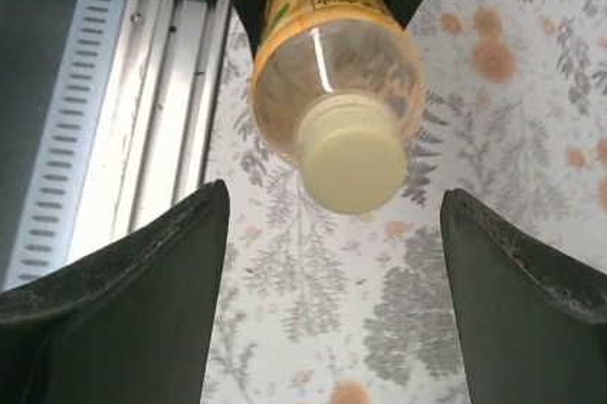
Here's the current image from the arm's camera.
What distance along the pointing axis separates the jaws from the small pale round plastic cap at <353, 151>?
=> approx. 1.1 centimeters
